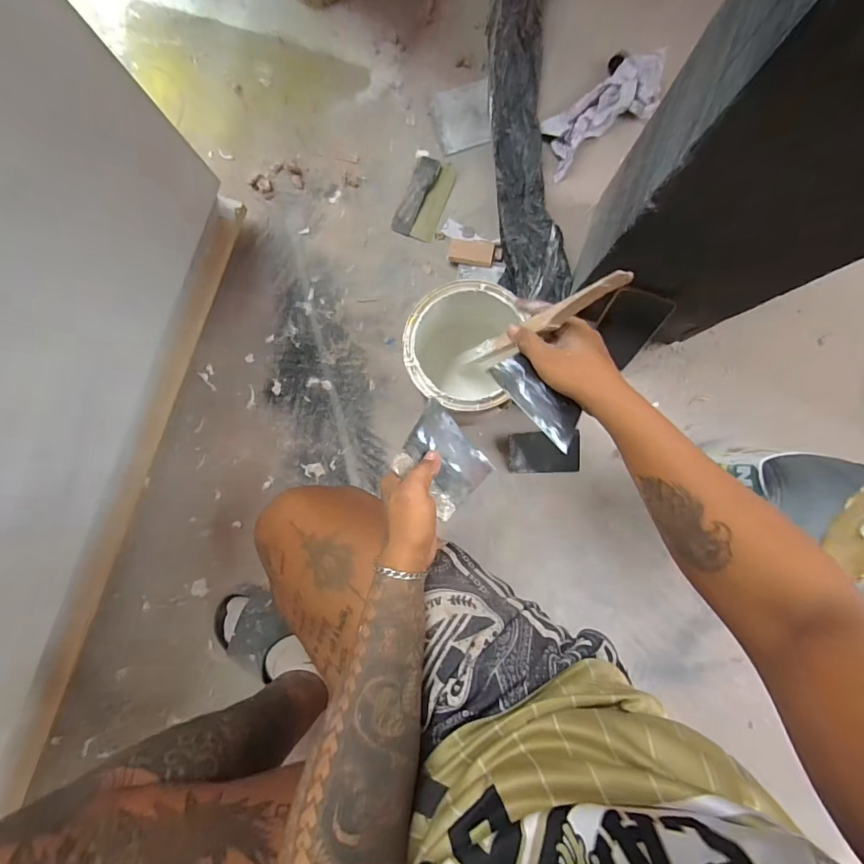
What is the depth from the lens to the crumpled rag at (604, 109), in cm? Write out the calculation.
Edges: (544, 138), (666, 53)
Actual size across the line of sight ≈ 25.1 cm
Size in pixels = sqrt((666 - 544)^2 + (138 - 53)^2) = 149 px
Focal length ≈ 420 px
Depth = focal length * actual size / size in pixels = 420 * 25.1 / 149 = 70.8 cm
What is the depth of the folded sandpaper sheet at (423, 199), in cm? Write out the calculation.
Edges: (439, 160), (407, 236)
Actual size across the line of sight ≈ 14.4 cm
Size in pixels = sqrt((439 - 407)^2 + (236 - 160)^2) = 82 px
Depth = focal length * actual size / size in pixels = 420 * 14.4 / 82 = 73.8 cm
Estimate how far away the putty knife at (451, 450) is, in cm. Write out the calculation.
Edges: (415, 423), (476, 488)
Actual size across the line of sight ≈ 9.5 cm
Size in pixels = sqrt((476 - 415)^2 + (488 - 423)^2) = 89 px
Depth = focal length * actual size / size in pixels = 420 * 9.5 / 89 = 44.8 cm
